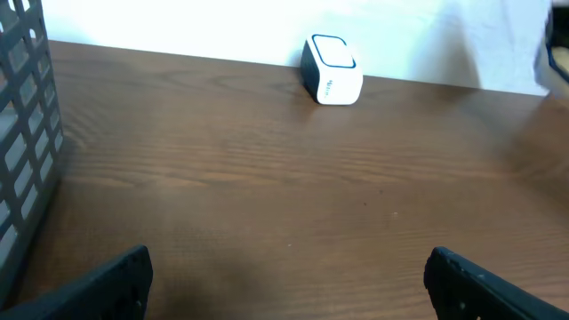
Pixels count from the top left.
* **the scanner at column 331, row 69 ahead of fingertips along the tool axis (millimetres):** 425
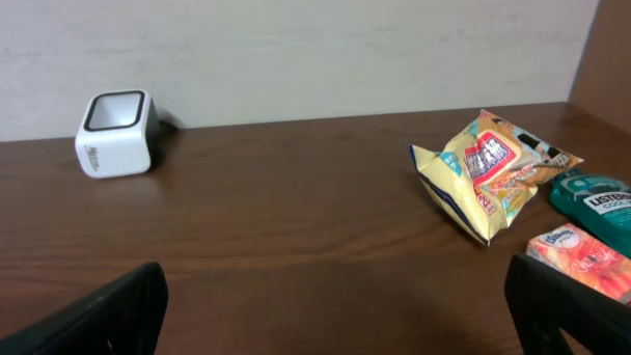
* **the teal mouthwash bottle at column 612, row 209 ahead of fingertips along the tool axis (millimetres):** 207
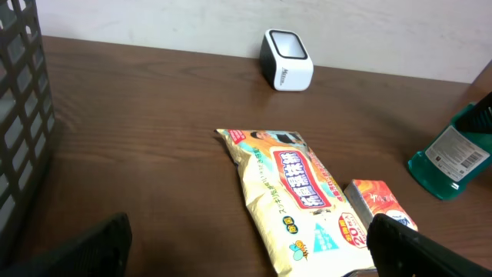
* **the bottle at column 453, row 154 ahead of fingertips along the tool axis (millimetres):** 221
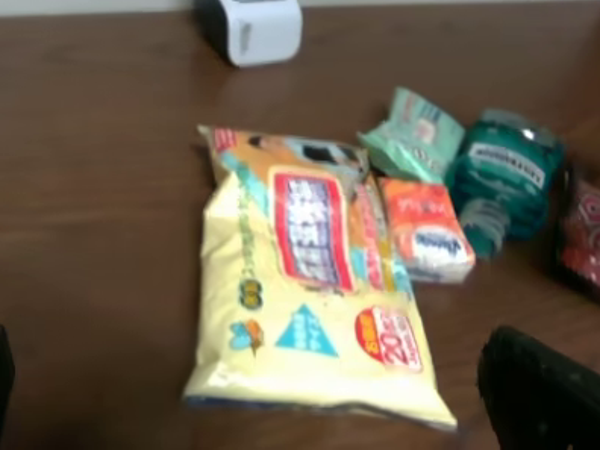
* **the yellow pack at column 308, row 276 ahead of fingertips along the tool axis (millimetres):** 150
